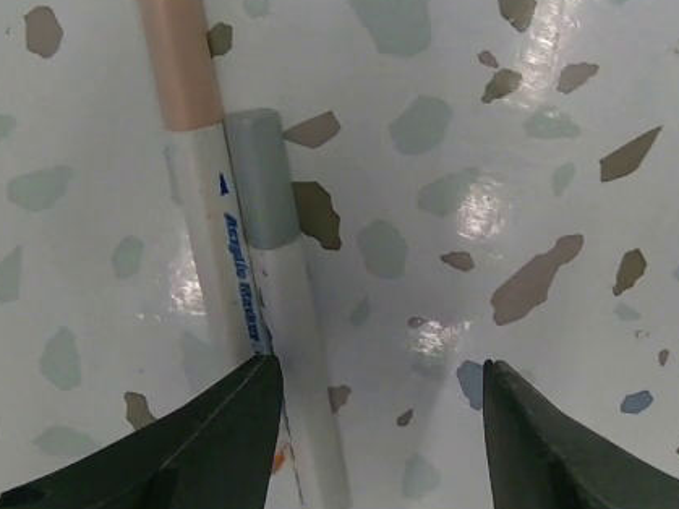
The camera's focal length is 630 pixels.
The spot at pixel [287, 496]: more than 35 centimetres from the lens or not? no
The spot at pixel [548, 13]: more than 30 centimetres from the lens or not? no
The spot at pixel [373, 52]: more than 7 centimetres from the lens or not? yes
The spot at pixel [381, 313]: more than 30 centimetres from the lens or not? no
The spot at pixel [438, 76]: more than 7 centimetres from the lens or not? yes
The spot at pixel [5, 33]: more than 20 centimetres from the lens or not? no
